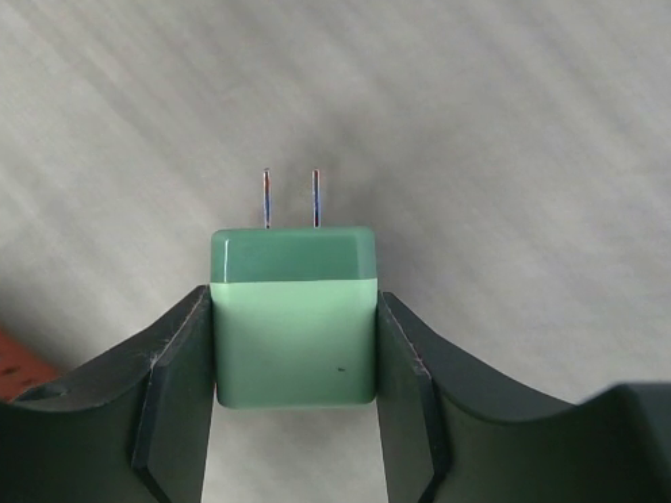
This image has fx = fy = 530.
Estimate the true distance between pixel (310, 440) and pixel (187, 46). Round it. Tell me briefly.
That's roughly 13 cm.
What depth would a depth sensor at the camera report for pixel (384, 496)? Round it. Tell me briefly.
Depth: 18 cm.
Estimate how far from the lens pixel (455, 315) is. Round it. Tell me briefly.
About 17 cm.
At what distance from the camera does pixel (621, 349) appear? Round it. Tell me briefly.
Pixel (621, 349) sits about 18 cm away.
